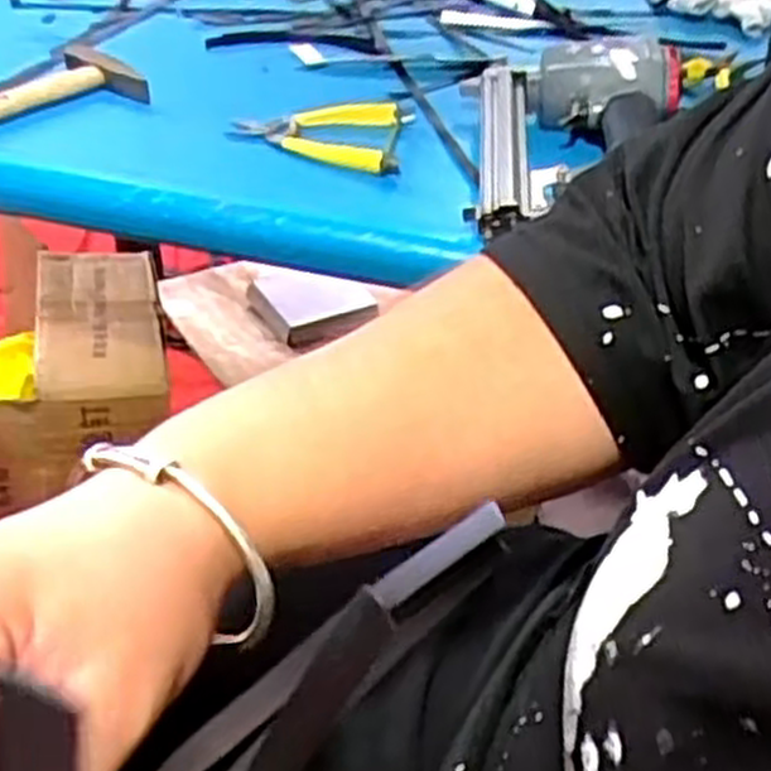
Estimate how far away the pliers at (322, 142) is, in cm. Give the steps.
Opposite edges: (232, 128), (396, 154)
Physical span across the view ≈ 12.5 cm
Span in pixels = √((396 − 232)² + (154 − 128)²) = 166 px
Focal length ≈ 1010 px
Depth = focal length × physical span / span in pixels = 1010 × 12.5 / 166 = 76.1 cm
